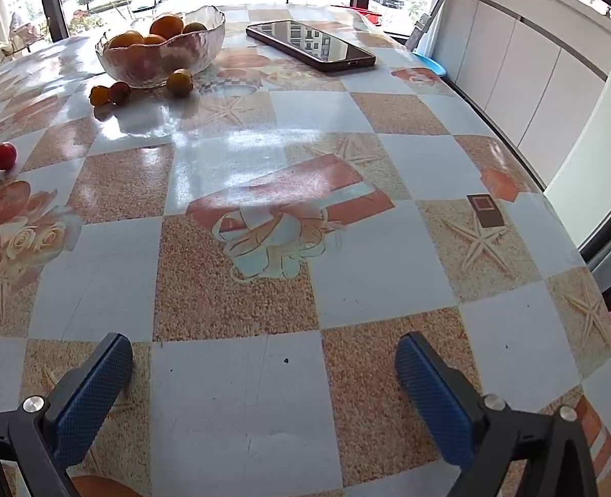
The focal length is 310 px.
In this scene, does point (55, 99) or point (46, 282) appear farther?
point (55, 99)

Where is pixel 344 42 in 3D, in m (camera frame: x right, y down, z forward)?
(0.051, -0.229, 0.294)

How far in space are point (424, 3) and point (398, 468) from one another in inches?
80.08

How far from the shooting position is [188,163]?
0.166 meters

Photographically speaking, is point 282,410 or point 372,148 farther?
point 372,148

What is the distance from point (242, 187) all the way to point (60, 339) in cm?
11.6

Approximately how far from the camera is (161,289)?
0.120 metres

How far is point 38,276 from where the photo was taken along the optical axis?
0.113 meters

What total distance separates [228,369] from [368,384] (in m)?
0.052

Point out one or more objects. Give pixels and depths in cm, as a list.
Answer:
- table (250, 410): 9.8 cm

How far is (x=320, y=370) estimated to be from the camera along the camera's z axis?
0.109 m

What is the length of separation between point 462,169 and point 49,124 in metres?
0.333

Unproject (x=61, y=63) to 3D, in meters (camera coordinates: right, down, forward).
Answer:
(-0.333, -0.268, 0.283)

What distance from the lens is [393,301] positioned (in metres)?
0.129

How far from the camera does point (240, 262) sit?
5.20 inches

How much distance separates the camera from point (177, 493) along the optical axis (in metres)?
0.075

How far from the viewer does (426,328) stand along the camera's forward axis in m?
0.123

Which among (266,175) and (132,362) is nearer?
(132,362)
